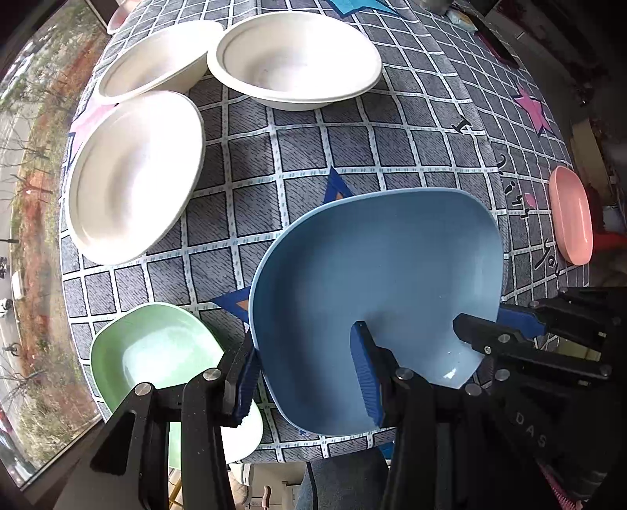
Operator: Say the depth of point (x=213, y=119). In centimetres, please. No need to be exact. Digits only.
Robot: 18
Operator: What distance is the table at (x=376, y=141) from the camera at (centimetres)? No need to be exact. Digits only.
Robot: 19
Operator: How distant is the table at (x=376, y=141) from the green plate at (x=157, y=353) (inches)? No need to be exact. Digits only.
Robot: 11
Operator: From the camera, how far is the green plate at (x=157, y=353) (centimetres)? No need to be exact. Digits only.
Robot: 17
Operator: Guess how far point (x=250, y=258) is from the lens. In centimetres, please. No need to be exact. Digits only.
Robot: 18
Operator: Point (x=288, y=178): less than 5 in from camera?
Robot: no
